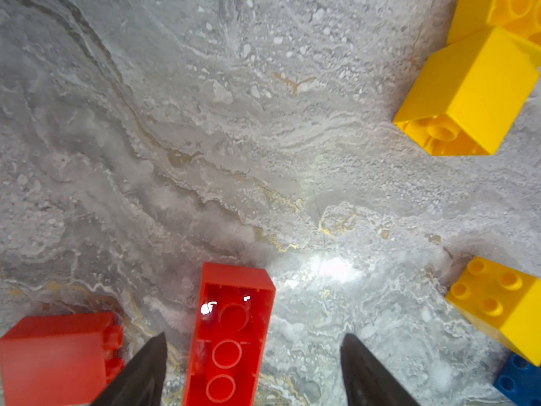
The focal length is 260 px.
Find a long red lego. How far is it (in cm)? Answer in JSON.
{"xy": [238, 289], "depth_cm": 11.2}
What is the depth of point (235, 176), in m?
0.123
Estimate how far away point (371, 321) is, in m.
0.151
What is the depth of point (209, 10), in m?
0.110
